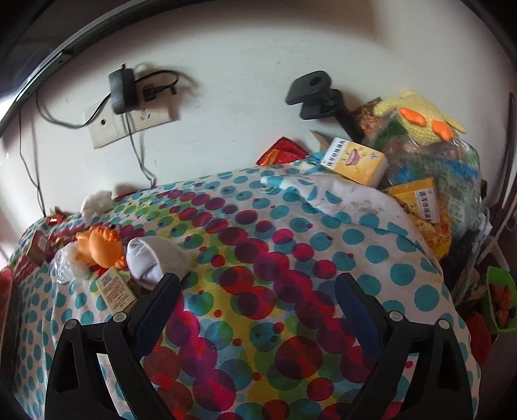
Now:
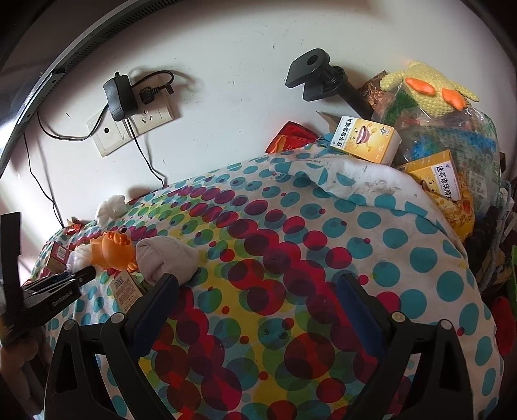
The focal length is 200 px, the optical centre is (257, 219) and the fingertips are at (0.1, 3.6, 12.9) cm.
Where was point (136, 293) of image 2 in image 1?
[127, 292]
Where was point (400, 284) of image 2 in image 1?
[381, 295]
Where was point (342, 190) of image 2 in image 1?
[329, 207]
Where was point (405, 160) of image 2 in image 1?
[389, 183]
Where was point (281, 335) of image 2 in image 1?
[272, 338]
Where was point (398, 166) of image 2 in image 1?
[383, 189]
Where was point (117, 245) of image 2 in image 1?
[106, 241]
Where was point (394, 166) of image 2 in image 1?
[380, 188]
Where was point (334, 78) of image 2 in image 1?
[332, 101]
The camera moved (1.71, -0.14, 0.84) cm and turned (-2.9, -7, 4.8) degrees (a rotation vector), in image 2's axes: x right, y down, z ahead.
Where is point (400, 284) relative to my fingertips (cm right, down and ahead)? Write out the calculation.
In image 1: (381, 295)
Lens distortion: too large to triangulate
Estimated depth: about 12.0 cm
Right of the camera: about 11.1 cm
Down from the camera: about 5.0 cm
Offset = (right, down, depth) - fingertips = (11.1, 5.0, 12.0) - (0.1, 3.6, 12.9) = (11.0, 1.4, -0.9) cm
Would the fingertips close on that exact spot? no
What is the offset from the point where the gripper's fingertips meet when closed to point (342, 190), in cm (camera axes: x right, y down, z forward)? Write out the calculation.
In image 1: (329, 207)
Lens distortion: too large to triangulate
Estimated depth: about 20.8 cm
Right of the camera: about 9.4 cm
Down from the camera: about -3.2 cm
Offset = (right, down, depth) - fingertips = (9.4, -3.2, 20.8) - (0.1, 3.6, 12.9) = (9.3, -6.8, 7.9) cm
Would the fingertips close on that exact spot? no
